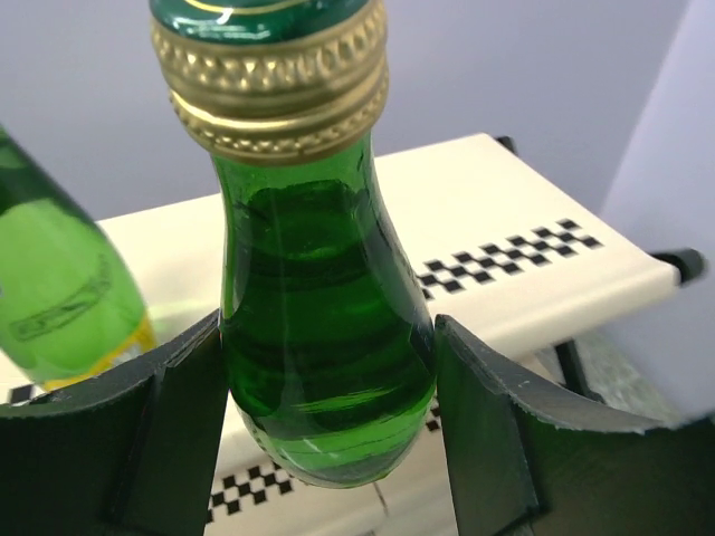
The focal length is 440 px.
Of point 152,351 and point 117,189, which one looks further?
point 117,189

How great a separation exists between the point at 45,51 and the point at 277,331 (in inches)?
17.14

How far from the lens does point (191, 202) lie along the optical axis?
1.294 ft

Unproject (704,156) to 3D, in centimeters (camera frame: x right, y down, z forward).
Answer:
(47.6, -15.6, 59.1)

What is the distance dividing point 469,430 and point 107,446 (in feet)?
0.24

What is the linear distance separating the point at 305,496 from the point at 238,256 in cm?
37.1

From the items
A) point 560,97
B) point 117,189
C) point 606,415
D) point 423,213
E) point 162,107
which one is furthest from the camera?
point 560,97

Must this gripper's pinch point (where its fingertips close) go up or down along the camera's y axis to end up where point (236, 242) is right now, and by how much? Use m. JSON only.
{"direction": "up", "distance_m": 0.024}

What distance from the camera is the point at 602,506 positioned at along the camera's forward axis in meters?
0.05

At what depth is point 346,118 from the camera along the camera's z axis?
74 mm

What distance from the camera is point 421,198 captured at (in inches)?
15.36

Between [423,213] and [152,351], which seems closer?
[152,351]

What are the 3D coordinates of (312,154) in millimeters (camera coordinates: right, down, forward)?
(-8, -20, 76)

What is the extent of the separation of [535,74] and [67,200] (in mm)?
557

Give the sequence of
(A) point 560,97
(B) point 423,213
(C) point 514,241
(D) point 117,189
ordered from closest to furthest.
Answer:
(C) point 514,241
(B) point 423,213
(D) point 117,189
(A) point 560,97

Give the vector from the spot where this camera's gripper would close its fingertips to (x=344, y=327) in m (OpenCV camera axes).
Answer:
(0.003, -0.004, -0.045)

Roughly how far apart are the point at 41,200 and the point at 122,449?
16.8 centimetres

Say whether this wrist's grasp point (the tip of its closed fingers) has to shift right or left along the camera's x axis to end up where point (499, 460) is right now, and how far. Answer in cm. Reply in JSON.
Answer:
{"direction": "right", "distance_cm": 3.2}

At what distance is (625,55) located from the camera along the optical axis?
22.99 inches

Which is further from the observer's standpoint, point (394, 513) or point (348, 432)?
point (394, 513)

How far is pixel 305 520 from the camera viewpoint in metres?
0.39

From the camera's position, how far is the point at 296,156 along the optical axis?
7.6 centimetres

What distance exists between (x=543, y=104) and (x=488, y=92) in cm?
9.5

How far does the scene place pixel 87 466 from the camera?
0.06 metres

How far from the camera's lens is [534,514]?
0.07 metres

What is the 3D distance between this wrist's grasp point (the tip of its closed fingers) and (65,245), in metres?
0.14

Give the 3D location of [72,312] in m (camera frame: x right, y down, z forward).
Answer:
(-0.135, 0.020, 0.207)
